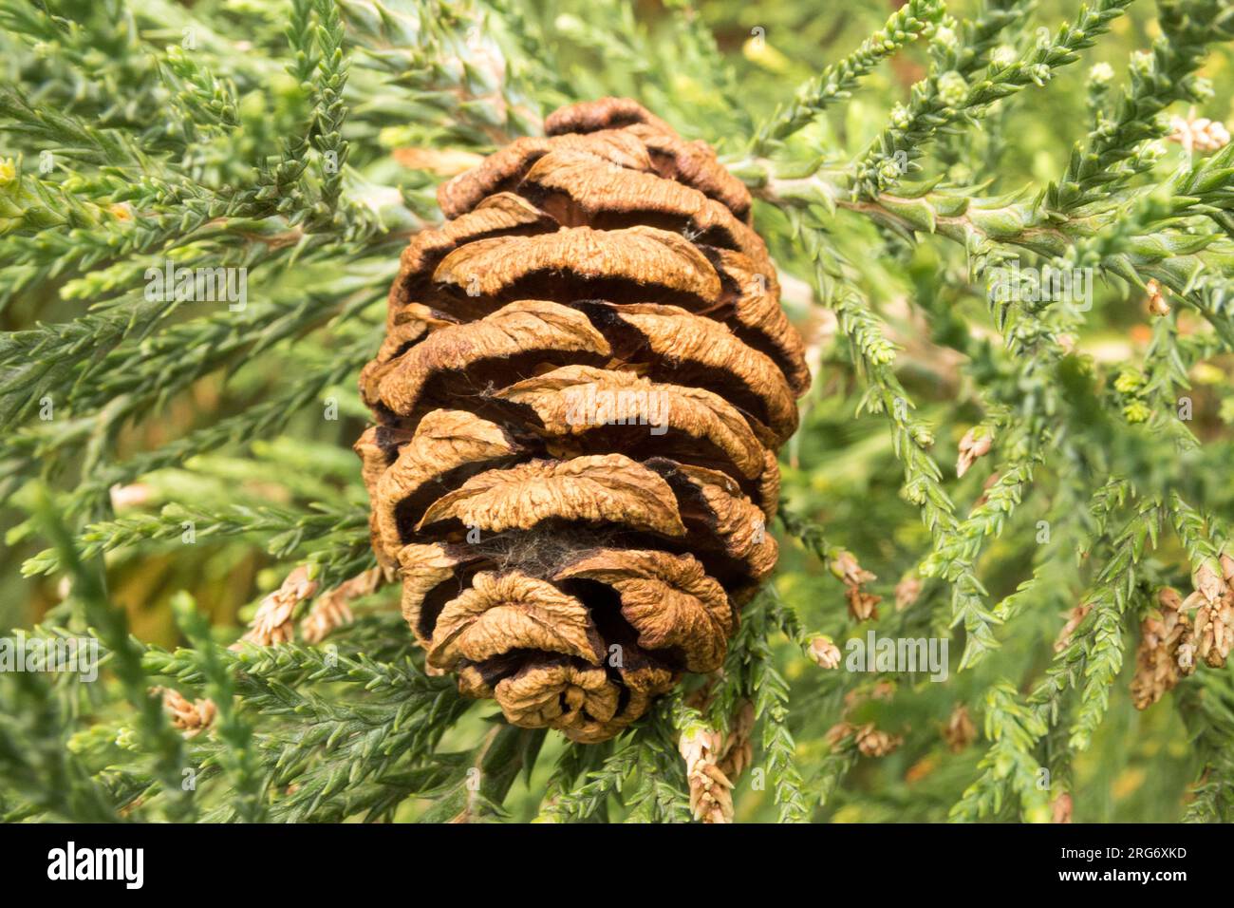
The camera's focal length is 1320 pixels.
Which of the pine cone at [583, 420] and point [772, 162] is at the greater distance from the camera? point [772, 162]
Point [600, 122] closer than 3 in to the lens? No.
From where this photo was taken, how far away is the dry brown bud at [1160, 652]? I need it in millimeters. 121
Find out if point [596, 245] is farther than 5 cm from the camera Yes.
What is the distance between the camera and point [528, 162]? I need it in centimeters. 12.1
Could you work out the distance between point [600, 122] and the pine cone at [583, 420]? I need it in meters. 0.035
